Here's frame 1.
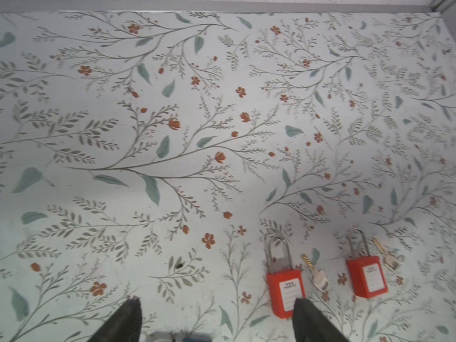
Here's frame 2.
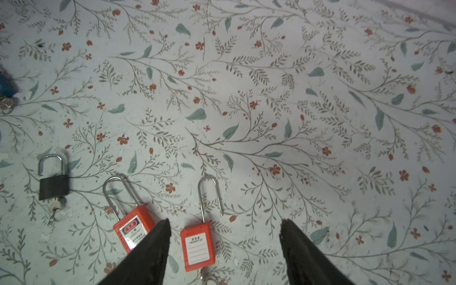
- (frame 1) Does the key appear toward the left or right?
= right
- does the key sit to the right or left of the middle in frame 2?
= left
